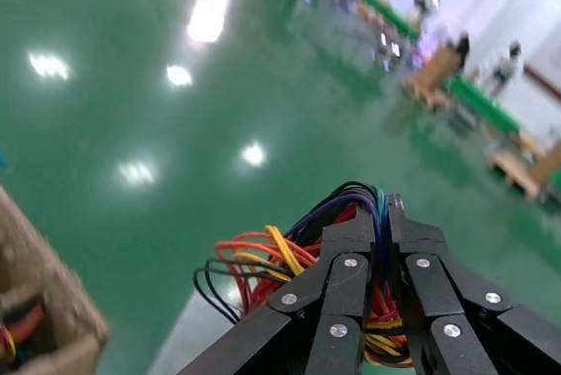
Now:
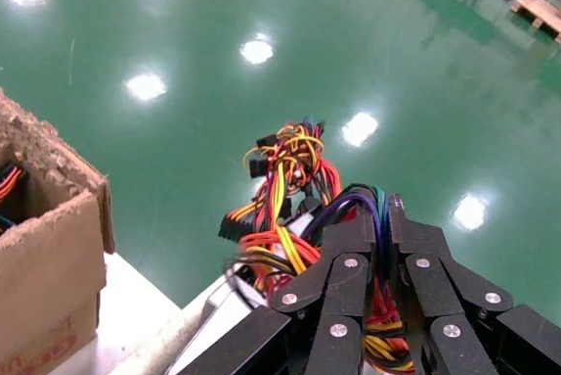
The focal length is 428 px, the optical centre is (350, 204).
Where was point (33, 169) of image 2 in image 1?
[53, 308]
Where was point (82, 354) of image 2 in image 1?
out of view
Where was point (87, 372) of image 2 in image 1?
out of view
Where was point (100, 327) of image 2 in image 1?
out of view
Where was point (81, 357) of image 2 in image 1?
out of view
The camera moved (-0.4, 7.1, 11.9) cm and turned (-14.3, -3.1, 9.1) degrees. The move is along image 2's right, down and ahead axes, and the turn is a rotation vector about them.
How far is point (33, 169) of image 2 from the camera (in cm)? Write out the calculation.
Match in image 1: (53, 308)
Lens distortion: small
With the camera's turn undone = (53, 308) rotated by (14.3, 3.1, -9.1) degrees = (107, 238)
Parallax in x = 107 - 33 = 74 px
Pixels from centre = 107 - 350 = -243 px
Depth = (focal length * move right - pixels from centre * move ahead) / parallax = (428 * (-0.4) - (-243) * 11.9) / 74 = (-171.2 - (-2891.7)) / 74 = 2720.5 / 74 = 36.8 cm
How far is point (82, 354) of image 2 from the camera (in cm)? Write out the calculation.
Match in image 1: out of view, so can't triangulate
Depth by eye ≈ 49.3 cm
